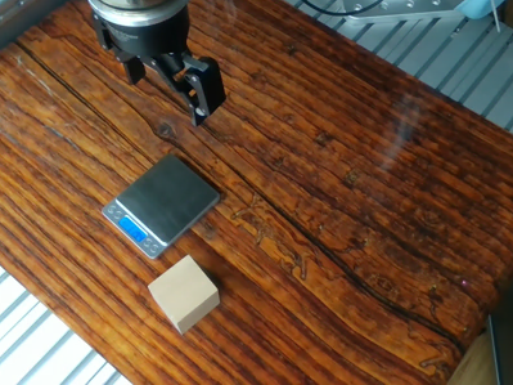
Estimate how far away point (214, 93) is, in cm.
58.4
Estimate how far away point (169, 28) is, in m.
0.51
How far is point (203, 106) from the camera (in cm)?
57.1
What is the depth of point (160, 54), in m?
0.56
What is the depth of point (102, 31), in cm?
60.1
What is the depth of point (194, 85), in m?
0.55
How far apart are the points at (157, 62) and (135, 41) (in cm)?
4.6
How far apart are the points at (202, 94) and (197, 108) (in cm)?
4.8
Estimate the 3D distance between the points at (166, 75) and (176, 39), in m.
0.05
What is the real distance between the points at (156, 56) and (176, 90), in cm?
3.9
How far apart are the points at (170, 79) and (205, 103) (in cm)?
4.1
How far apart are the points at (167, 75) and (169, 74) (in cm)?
0.2
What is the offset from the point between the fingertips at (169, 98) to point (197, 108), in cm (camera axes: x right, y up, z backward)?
3.7, -1.5, 4.7
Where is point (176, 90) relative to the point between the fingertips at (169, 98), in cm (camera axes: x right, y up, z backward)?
2.1, 0.1, 7.2
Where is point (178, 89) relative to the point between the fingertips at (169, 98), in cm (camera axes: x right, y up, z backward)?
2.2, 0.2, 7.5
